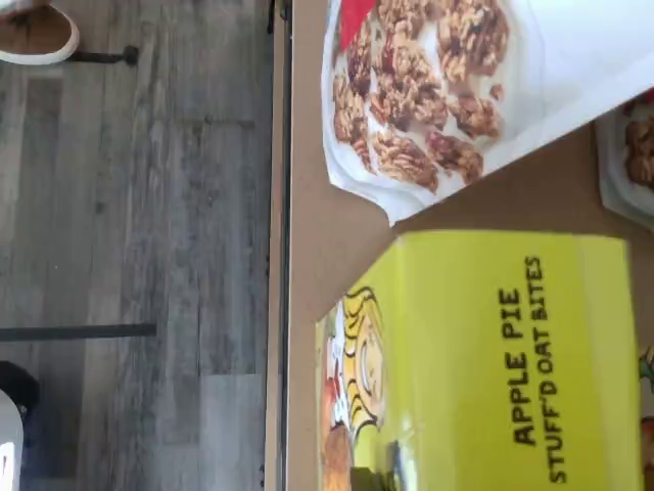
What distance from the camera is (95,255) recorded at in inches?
38.57

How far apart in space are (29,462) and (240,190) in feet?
1.694

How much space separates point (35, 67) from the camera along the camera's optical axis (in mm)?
1040

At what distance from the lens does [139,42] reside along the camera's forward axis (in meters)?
1.073

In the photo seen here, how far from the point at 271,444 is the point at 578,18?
2.680 ft

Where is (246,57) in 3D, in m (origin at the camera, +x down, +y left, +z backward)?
(-0.350, 0.157, -1.091)

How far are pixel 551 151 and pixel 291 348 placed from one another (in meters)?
0.157

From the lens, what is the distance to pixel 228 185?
3.387ft

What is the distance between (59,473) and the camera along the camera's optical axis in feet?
2.955

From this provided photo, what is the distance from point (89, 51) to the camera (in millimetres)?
1058

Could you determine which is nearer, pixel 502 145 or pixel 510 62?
pixel 510 62

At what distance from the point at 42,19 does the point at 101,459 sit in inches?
27.67

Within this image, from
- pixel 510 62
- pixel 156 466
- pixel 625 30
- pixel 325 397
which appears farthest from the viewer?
pixel 156 466

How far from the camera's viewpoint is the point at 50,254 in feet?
3.188

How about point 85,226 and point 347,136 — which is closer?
point 347,136

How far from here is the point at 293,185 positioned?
279 mm

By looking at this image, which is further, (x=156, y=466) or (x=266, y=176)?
(x=266, y=176)

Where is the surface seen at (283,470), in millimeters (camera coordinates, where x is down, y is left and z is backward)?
(89, 22, -260)

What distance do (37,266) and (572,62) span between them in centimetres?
97.2

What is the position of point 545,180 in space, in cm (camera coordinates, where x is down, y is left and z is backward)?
(-3.6, -10.1, -29.7)

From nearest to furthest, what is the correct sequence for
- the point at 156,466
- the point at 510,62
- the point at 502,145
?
the point at 510,62, the point at 502,145, the point at 156,466

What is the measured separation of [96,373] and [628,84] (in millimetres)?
935

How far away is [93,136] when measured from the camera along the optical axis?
1.024m
